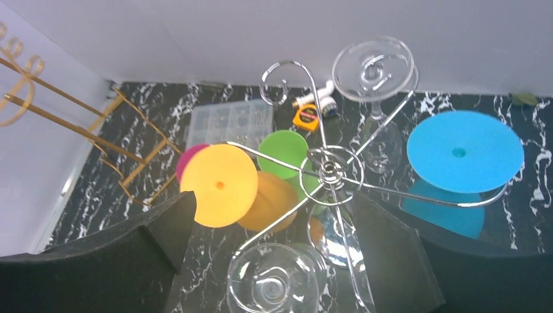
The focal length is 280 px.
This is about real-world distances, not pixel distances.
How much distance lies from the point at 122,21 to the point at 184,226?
66.3 cm

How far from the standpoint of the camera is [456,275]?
64 millimetres

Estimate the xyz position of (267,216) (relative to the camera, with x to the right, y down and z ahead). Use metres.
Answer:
(-0.011, 0.067, 0.332)

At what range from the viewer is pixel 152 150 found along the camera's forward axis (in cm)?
67.1

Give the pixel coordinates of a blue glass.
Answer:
(465,150)

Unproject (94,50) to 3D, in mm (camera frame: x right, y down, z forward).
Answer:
(-495, -295, 758)

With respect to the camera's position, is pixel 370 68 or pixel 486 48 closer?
pixel 370 68

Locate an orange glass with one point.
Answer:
(219, 184)

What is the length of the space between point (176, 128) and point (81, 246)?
2.317 feet

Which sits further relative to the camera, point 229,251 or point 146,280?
point 229,251

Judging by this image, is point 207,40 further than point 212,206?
Yes

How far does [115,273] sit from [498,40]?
598 mm

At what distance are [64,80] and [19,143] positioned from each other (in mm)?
209

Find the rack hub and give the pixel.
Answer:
(332, 168)

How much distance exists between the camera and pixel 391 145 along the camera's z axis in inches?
22.48

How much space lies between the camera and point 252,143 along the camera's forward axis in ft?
2.01

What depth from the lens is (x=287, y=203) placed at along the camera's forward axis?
354 mm

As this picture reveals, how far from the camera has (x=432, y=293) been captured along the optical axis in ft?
0.24

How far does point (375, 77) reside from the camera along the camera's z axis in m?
0.26

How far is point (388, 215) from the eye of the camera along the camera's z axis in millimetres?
102
